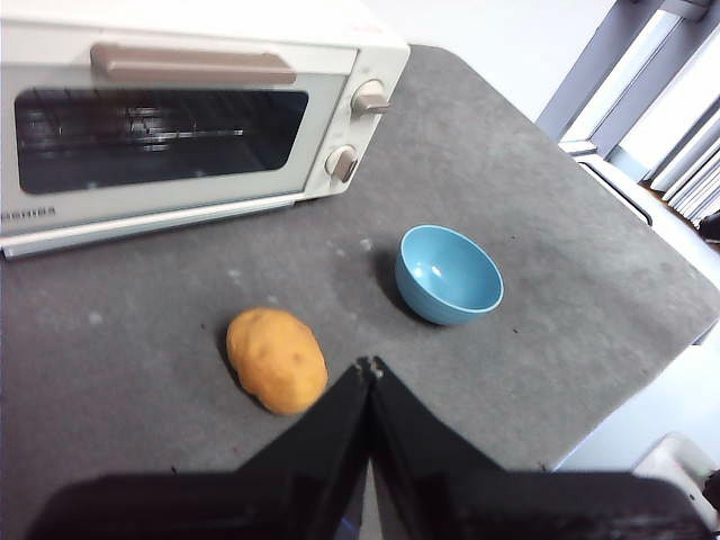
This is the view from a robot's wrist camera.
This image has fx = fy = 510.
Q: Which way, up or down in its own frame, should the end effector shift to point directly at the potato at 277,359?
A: Down.
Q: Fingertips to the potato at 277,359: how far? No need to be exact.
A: 28 centimetres.
